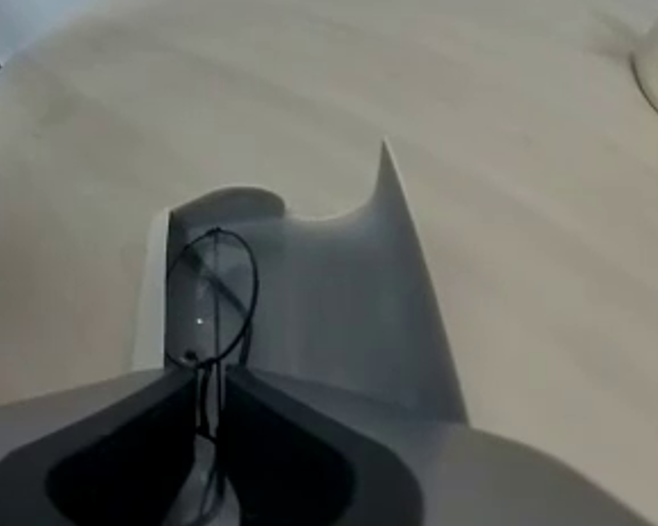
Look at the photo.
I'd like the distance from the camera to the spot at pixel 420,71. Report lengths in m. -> Its depth is about 0.21 m.
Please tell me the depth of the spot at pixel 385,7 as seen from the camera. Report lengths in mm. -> I'd estimate 246 mm.
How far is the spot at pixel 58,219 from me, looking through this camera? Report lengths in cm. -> Approximately 15 cm.
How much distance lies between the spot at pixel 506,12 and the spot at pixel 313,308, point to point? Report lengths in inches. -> Approximately 12 in.
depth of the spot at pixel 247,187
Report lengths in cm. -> It's roughly 16 cm from the lens.
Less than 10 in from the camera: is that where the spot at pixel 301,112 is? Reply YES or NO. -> YES
